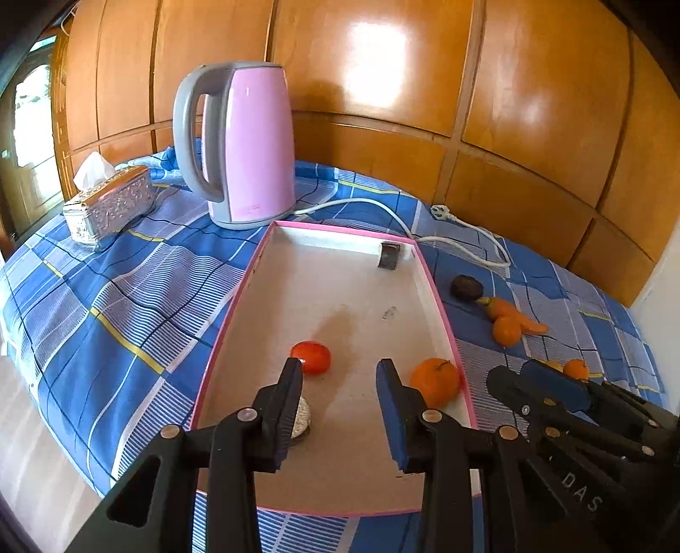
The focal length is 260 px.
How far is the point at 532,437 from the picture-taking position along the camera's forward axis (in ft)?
0.23

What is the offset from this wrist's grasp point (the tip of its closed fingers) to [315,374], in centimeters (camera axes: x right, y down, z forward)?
(-1.7, 2.6, 6.8)

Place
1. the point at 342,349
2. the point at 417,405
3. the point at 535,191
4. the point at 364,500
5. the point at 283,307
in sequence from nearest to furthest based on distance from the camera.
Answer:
the point at 417,405
the point at 364,500
the point at 342,349
the point at 283,307
the point at 535,191

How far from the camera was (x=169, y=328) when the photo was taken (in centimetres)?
21.0

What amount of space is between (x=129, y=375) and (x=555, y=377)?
0.32 meters

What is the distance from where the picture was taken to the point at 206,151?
10.61 inches

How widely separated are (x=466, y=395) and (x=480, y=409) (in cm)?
4.5

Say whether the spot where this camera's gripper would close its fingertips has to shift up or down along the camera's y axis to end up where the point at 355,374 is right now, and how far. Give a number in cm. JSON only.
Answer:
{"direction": "down", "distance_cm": 2.9}

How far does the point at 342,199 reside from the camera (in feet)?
1.41

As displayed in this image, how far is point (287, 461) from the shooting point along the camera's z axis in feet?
0.48

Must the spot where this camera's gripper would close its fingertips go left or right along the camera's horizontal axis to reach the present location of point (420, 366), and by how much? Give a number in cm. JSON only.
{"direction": "right", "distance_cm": 6.3}

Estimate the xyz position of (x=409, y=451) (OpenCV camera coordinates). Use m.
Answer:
(0.021, 0.046, 0.066)

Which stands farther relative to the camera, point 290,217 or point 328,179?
point 328,179

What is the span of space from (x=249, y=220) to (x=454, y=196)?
1.277 ft

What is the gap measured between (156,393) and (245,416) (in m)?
0.15

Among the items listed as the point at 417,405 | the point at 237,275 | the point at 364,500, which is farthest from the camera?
the point at 237,275

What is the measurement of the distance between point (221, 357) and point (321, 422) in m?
0.09

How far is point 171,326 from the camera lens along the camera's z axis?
8.36 inches

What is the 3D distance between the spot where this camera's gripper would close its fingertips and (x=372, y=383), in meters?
0.09

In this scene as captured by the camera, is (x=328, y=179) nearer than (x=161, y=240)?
No

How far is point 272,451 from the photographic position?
66mm

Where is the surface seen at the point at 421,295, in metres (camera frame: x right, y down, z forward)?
(0.094, -0.001, 0.282)

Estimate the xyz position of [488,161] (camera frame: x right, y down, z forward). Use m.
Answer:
(0.292, -0.261, 0.393)

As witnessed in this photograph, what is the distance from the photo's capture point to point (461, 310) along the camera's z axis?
0.948 ft

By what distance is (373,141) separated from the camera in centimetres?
43.5

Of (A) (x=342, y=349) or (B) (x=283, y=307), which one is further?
(B) (x=283, y=307)

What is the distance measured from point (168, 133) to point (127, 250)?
1.425ft
